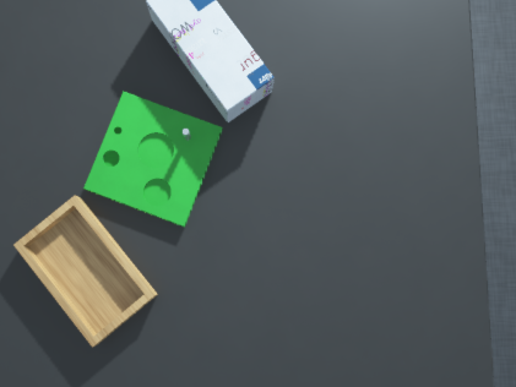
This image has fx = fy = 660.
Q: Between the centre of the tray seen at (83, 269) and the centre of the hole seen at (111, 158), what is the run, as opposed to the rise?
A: 10 centimetres
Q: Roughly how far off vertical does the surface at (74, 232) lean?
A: 90 degrees
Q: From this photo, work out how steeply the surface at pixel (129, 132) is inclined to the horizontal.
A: 0 degrees
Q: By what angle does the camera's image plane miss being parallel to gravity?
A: 83 degrees
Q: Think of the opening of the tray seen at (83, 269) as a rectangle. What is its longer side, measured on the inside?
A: 10 centimetres
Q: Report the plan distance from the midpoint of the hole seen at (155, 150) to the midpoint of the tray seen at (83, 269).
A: 12 centimetres
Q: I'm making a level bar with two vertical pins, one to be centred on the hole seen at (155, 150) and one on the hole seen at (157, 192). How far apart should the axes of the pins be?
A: 4 centimetres
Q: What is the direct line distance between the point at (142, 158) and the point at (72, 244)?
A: 10 centimetres
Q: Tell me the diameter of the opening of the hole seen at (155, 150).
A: 3 centimetres
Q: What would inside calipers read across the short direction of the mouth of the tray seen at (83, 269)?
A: 5 centimetres
